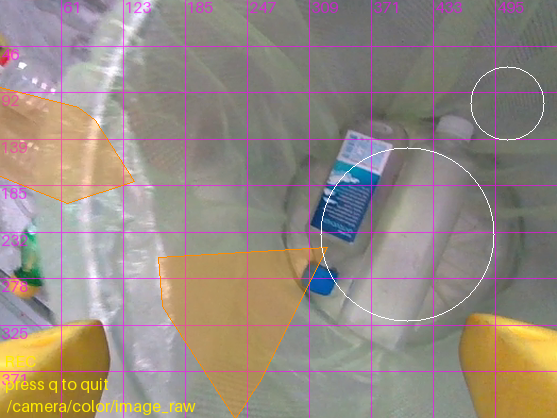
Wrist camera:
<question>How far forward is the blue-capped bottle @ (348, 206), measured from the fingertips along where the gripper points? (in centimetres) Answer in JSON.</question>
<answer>{"value_cm": 23.9}</answer>
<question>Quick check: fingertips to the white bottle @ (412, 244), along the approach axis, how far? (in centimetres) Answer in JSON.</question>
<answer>{"value_cm": 21.6}</answer>
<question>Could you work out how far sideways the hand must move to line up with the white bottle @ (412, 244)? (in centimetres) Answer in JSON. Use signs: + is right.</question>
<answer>{"right_cm": 10.8}</answer>
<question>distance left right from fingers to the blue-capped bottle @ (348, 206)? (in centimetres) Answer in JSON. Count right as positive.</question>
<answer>{"right_cm": 5.8}</answer>
